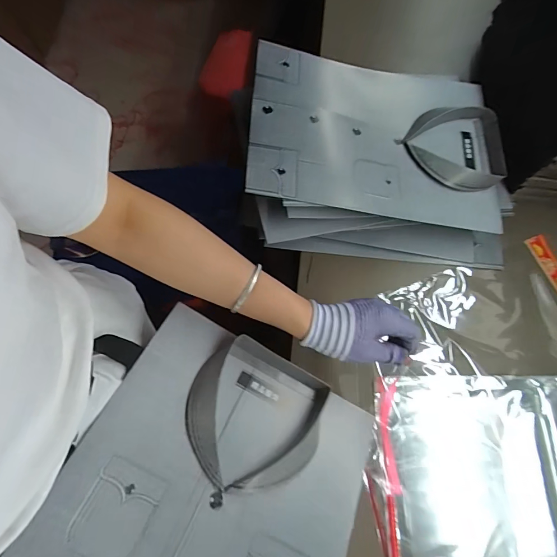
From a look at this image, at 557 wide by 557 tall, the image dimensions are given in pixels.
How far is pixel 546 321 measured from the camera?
0.56 meters

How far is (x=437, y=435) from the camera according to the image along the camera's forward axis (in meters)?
0.50

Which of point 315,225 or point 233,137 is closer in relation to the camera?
point 315,225

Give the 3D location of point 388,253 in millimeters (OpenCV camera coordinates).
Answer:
(179, -42, 576)

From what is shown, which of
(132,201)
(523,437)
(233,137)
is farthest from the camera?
(233,137)

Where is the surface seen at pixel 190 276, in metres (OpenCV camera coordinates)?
(-0.093, -0.002, 0.373)

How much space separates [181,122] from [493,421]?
5.053 ft

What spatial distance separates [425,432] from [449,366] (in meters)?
0.10

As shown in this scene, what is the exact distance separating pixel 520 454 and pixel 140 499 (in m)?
0.49

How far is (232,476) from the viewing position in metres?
0.36

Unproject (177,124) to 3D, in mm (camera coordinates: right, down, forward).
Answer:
(-443, -674, 1546)

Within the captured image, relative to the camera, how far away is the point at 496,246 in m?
0.57

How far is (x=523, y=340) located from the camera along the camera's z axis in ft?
1.76

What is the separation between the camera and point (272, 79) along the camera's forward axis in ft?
1.73

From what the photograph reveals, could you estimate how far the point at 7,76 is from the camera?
0.21m

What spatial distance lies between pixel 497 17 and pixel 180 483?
958 millimetres

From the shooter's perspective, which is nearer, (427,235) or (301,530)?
(301,530)

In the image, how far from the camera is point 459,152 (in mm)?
580

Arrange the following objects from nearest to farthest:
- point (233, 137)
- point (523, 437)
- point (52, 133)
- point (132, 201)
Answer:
1. point (52, 133)
2. point (132, 201)
3. point (523, 437)
4. point (233, 137)

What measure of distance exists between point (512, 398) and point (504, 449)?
70 mm

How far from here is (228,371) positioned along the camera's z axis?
0.39m

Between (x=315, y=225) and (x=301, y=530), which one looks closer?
(x=301, y=530)

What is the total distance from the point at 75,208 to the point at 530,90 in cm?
101.9
